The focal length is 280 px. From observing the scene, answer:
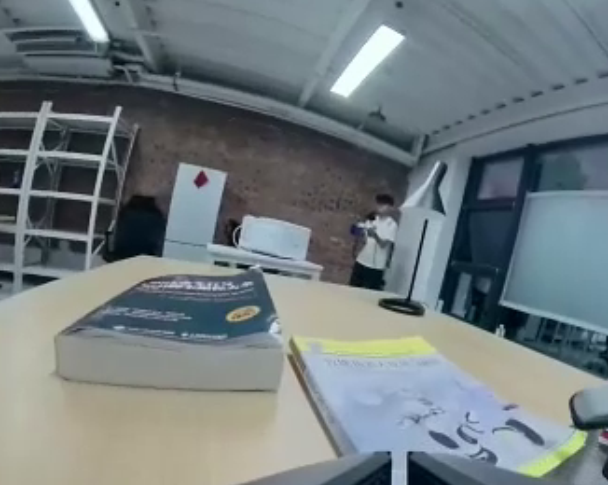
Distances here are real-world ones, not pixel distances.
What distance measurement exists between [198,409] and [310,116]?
399.7 cm

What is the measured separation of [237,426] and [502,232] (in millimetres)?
3381

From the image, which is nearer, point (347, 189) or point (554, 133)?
point (554, 133)

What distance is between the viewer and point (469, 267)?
10.010 feet

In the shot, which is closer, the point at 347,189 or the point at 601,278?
the point at 601,278

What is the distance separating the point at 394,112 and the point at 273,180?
1845mm

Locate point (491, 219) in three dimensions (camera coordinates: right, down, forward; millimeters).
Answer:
(2168, -383, 2900)

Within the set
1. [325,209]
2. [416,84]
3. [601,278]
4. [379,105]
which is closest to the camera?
[601,278]

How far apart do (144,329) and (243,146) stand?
13.320 feet

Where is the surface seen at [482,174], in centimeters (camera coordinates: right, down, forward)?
(221.6, -100.9, 322.6)

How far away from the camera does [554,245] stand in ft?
6.436

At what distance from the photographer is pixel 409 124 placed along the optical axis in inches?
150.47

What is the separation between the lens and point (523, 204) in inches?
95.12

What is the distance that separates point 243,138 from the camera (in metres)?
3.981

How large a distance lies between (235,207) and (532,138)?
3.680m

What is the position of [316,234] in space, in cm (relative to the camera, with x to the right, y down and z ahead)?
(16.9, -12.4, 420.0)

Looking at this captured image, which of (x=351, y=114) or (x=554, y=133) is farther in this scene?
(x=351, y=114)

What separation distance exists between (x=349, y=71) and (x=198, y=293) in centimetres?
276.7

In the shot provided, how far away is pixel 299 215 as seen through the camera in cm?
415.4

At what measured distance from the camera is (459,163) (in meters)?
3.333

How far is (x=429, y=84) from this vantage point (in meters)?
2.788

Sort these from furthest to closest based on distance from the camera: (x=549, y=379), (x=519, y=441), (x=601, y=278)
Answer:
1. (x=601, y=278)
2. (x=549, y=379)
3. (x=519, y=441)

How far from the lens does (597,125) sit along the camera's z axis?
164.7 centimetres
